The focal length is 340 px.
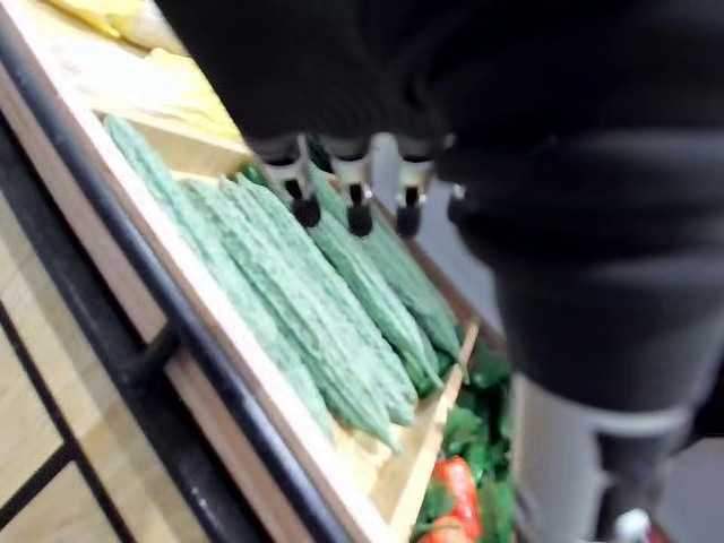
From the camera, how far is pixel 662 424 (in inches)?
2.48

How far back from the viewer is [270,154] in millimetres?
121

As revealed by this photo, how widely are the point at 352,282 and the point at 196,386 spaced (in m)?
0.25

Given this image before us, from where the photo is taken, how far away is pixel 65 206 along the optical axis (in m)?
0.19

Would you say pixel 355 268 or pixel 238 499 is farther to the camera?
pixel 355 268

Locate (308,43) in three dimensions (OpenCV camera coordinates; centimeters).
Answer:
(-1.1, -4.2, 6.0)

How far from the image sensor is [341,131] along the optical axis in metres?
0.08

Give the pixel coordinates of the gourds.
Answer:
(329, 306)

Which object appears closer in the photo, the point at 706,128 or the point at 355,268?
the point at 706,128

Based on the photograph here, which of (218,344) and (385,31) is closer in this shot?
(385,31)

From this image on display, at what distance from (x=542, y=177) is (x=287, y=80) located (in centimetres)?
5.2

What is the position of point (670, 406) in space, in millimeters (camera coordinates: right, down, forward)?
(53, 22, 61)

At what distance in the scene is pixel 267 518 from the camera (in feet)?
0.50

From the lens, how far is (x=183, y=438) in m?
0.16

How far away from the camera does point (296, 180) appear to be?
14.6 centimetres

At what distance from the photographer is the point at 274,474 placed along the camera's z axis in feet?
0.48

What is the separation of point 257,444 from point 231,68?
0.14 meters
